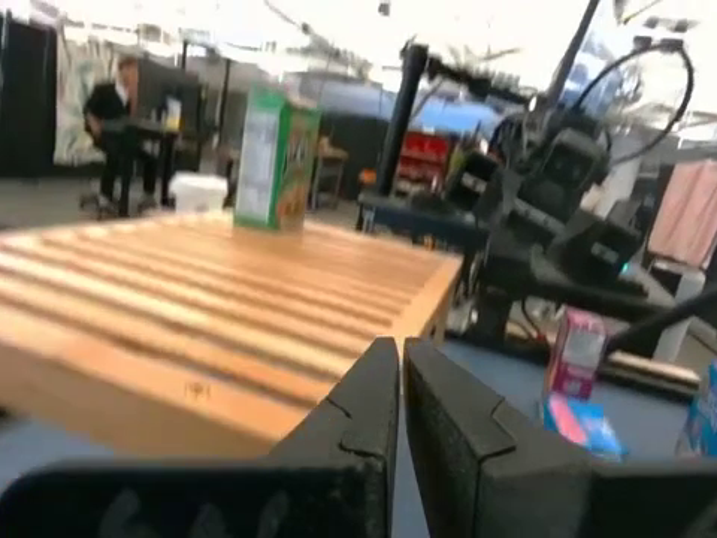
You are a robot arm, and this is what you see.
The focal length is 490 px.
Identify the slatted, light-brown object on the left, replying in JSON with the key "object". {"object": "wooden slatted table or rack"}
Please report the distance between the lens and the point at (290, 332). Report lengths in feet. 0.7 ft
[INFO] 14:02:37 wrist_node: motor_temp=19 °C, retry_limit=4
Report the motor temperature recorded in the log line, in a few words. 19 °C
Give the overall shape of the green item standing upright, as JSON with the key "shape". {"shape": "rectangular box"}
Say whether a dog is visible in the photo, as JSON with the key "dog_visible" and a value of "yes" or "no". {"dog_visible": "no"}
